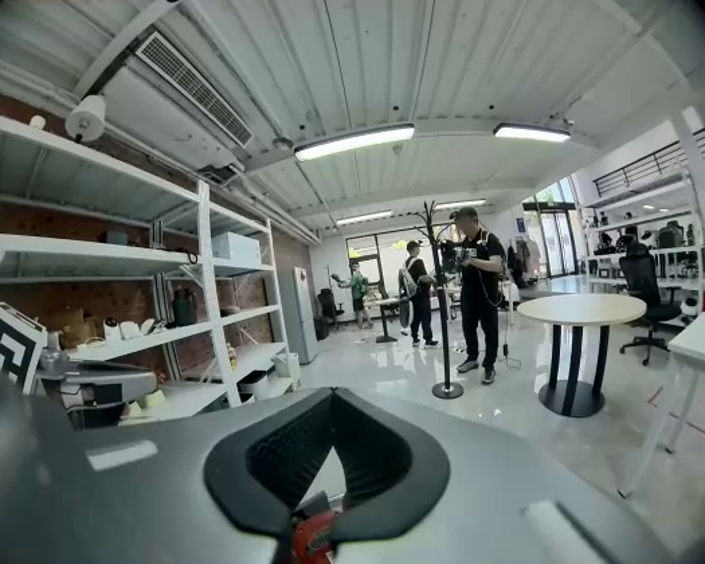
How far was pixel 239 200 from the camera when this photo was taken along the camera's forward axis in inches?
88.60

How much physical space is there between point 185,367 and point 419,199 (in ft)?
14.813

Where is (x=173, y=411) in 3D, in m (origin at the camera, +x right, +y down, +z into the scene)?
(-0.899, 0.647, 0.687)

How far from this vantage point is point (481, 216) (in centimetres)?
482.3

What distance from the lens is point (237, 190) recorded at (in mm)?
2092

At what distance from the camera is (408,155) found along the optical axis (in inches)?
102.71

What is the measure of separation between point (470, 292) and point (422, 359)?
1.098 meters

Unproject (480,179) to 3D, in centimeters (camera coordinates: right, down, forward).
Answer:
(247.5, -200.7, 342.5)

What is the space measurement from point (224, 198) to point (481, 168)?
4038mm

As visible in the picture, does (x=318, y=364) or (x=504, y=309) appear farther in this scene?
(x=504, y=309)

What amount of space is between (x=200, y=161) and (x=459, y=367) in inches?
128.46

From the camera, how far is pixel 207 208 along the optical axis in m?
1.121

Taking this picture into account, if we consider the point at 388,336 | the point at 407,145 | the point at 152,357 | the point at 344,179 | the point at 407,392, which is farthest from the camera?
the point at 388,336

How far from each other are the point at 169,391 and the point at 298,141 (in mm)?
2607

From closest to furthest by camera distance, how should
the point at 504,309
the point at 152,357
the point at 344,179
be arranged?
1. the point at 152,357
2. the point at 344,179
3. the point at 504,309

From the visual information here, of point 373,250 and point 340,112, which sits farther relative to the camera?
point 373,250

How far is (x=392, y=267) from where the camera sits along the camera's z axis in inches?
198.85

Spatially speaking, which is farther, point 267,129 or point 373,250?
point 373,250

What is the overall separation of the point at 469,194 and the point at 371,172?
232.8 centimetres

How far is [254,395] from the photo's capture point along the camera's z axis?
129.7 centimetres

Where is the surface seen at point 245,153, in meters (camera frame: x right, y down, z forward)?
(-1.215, -1.513, 1.977)

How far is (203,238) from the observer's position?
1.068 m

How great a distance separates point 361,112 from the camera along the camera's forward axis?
1749mm
